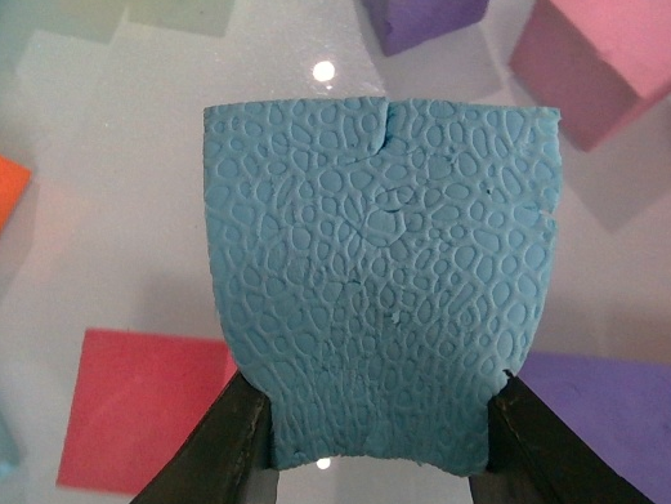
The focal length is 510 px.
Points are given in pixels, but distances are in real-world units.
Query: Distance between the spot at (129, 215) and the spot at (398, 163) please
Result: 22.7 cm
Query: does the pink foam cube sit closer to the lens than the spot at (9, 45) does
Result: yep
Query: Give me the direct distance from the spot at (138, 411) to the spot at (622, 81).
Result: 22.7 cm
